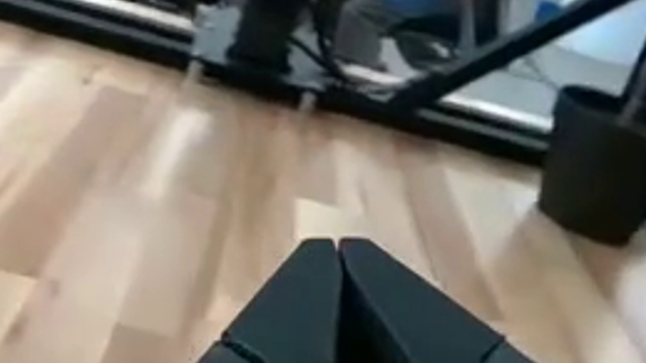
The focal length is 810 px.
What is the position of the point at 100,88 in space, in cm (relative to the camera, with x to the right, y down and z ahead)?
(-18.7, -7.8, 66.4)

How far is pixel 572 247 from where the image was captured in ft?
2.166

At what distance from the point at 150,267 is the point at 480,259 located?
0.253 meters

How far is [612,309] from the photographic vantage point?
22.76 inches

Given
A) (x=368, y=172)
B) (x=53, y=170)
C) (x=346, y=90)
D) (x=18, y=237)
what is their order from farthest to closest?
(x=346, y=90)
(x=368, y=172)
(x=53, y=170)
(x=18, y=237)

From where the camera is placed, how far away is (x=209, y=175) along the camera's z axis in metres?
0.578

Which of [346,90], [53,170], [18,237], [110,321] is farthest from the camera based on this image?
[346,90]

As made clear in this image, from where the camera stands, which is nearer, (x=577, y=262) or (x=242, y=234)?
(x=242, y=234)

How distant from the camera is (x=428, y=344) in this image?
0.246ft

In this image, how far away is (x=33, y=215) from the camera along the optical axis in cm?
45.7

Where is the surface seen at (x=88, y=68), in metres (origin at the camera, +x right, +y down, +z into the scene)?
(-0.208, -0.100, 0.696)

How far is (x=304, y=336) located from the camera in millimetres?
76

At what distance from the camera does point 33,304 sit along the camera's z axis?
1.268ft

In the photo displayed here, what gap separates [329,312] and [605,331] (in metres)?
0.505

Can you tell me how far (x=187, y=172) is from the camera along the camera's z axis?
0.571 meters

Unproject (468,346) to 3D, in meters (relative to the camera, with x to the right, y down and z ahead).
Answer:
(0.013, 0.015, 0.074)

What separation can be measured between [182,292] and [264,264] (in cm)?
6.8

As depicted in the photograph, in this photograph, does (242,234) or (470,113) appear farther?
(470,113)

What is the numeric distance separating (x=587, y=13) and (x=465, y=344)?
2.385 feet

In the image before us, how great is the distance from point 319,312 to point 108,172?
1.557 feet

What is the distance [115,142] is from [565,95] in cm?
36.6

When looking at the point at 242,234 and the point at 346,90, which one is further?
the point at 346,90

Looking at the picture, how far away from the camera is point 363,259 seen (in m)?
0.098
